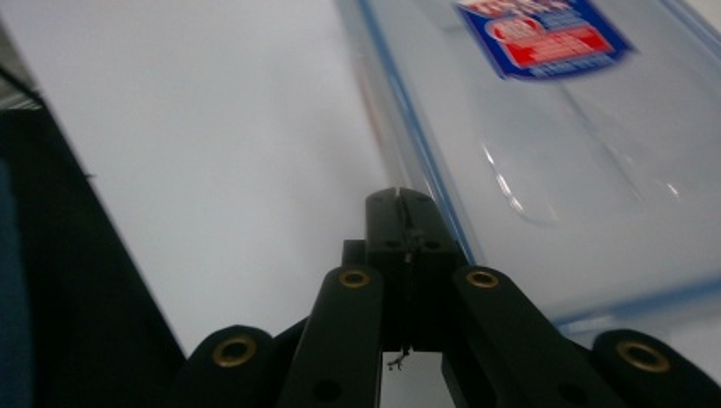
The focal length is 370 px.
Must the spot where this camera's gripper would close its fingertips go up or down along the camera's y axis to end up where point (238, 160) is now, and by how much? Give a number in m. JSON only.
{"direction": "up", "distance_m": 0.029}

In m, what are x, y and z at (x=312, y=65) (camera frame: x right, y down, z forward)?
(-0.029, -0.085, 0.228)

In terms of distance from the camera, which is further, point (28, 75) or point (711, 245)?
point (28, 75)

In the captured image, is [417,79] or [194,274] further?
[417,79]

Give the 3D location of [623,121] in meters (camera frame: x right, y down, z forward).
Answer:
(0.143, -0.045, 0.199)

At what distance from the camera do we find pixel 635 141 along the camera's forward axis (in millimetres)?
194

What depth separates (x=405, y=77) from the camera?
218 millimetres

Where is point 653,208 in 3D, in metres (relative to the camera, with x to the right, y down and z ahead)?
(0.143, 0.002, 0.178)

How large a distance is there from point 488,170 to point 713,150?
0.117m

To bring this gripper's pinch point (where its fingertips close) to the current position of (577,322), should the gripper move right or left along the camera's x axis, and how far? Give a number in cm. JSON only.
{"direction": "right", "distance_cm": 8.2}

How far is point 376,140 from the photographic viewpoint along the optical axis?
0.662ft

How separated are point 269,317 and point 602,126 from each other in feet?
0.647

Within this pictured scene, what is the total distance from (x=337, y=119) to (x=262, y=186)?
0.185 feet

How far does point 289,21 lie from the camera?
0.809ft

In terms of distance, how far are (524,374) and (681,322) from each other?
0.501ft

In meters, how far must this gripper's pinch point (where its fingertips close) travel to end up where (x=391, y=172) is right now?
0.084

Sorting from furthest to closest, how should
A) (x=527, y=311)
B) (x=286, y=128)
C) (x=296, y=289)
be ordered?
(x=286, y=128)
(x=296, y=289)
(x=527, y=311)

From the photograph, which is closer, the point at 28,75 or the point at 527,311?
the point at 527,311

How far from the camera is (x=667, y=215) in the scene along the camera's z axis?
0.177 meters

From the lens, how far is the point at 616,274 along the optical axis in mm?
165

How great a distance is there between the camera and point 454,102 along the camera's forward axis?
20.9cm

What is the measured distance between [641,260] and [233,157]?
20.4 centimetres

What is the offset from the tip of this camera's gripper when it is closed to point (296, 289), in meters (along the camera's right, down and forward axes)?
(-0.037, 0.031, 0.050)

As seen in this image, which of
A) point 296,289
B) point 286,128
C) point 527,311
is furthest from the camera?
point 286,128

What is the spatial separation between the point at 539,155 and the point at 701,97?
0.102 m

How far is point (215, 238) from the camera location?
7.01 inches

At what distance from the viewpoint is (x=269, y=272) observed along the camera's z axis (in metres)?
0.169
